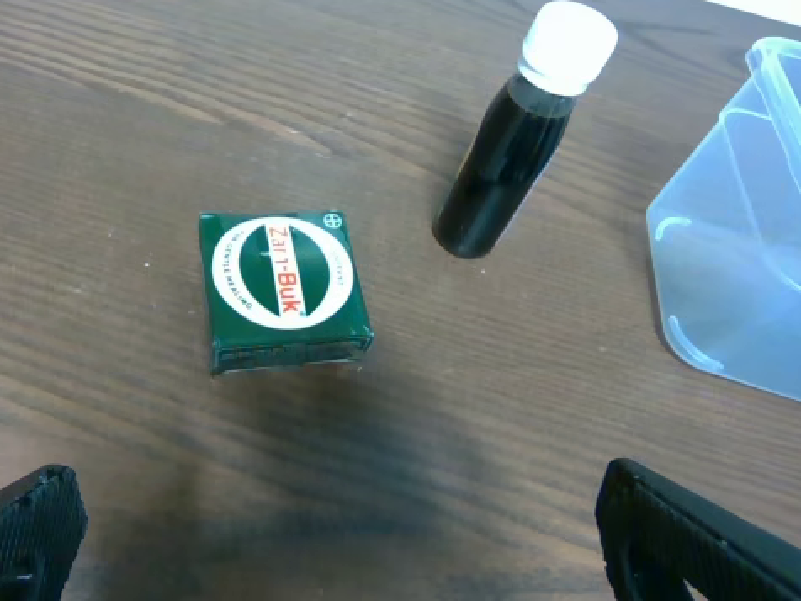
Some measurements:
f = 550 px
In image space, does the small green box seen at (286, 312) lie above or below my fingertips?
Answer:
Above
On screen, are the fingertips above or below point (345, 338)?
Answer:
Below
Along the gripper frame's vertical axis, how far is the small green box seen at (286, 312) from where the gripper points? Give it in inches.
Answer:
Down by 0.9 inches
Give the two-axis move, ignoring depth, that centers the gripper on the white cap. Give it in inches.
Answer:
Right by 3.5 inches, up by 2.8 inches
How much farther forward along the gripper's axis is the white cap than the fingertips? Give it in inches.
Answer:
Around 5.7 inches
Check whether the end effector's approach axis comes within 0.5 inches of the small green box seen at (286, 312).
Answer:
No
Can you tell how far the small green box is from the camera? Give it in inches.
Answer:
Around 8.1 inches
